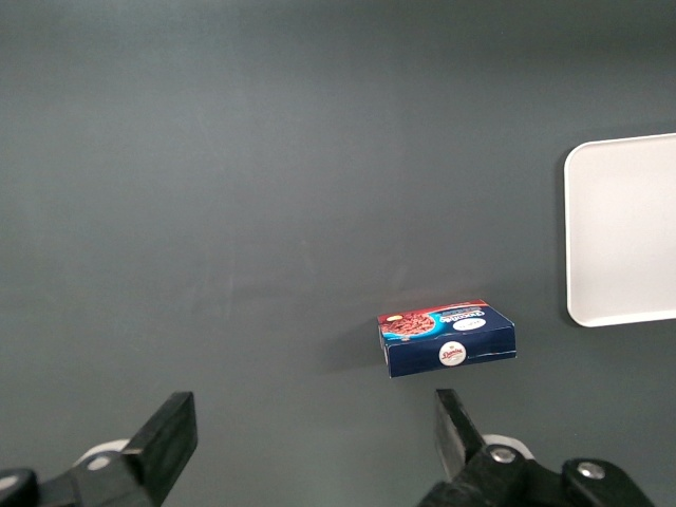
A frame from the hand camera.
- Tool tip moves 0.2 m along its heading. Still short of the cookie box near (448, 337) afterwards?
- yes
- The cookie box near (448, 337) is on the left or the right of the end effector? Reply in plain English.
- I'm going with right.
